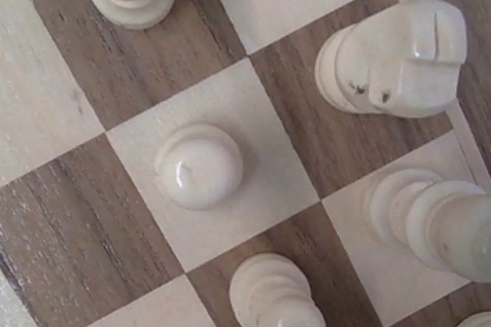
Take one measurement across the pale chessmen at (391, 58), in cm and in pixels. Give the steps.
Real size ≈ 1.5 cm
Opposite edges: (391, 7), (391, 114)
Size in the image = 114 − 7 = 107 px
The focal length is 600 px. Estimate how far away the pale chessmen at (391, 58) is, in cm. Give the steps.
Depth = focal length × real size / size in the image = 600 × 1.5 / 107 = 8.4 cm
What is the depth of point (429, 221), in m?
0.090
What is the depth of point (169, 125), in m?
0.111
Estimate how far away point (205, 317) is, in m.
0.118
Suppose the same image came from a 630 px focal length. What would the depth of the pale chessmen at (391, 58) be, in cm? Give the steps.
Depth = focal length × real size / size in the image = 630 × 1.5 / 107 = 8.8 cm
